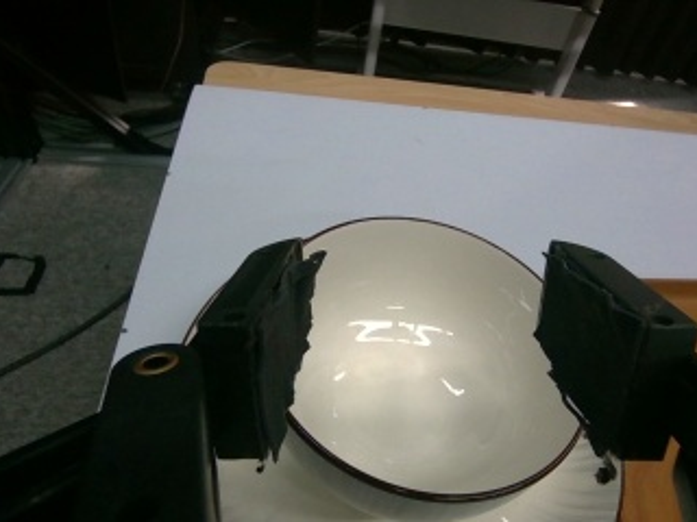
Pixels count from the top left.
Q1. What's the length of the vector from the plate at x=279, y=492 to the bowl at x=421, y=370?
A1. 8.3 cm.

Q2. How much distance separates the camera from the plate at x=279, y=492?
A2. 18.4 cm.

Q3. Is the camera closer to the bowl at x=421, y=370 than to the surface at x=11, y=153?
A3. Yes.

